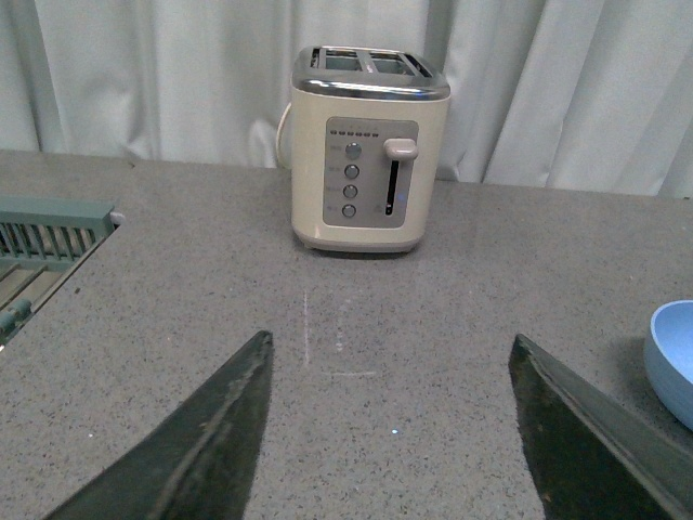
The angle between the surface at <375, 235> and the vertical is 0°.
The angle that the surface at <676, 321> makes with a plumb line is 16°.
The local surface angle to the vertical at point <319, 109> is 4°.
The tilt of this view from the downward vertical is 58°.
